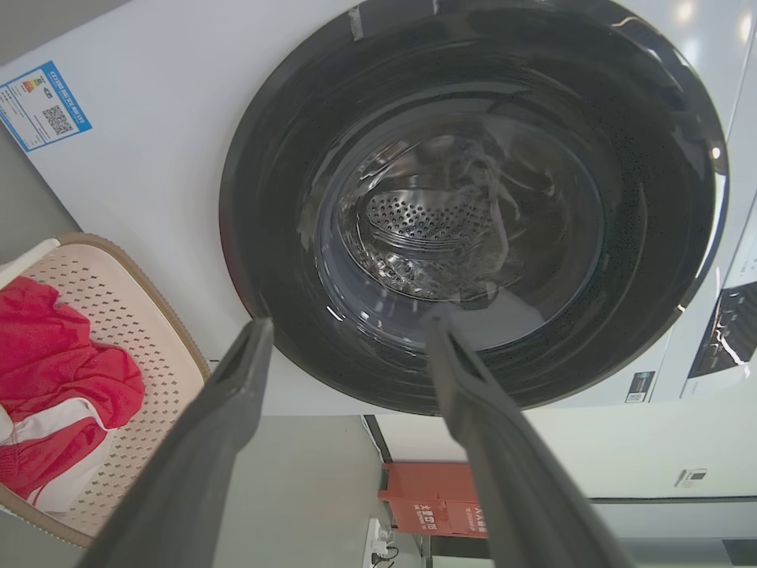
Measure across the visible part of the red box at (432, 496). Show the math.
Physical size ≈ 39.3 cm
Edge pixels: (432, 535), (433, 462)
Apparent size = √((433 − 432)² + (535 − 462)²) = 73 px
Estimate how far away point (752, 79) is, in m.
0.338
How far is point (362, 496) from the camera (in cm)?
159.8
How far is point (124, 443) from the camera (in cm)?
51.6
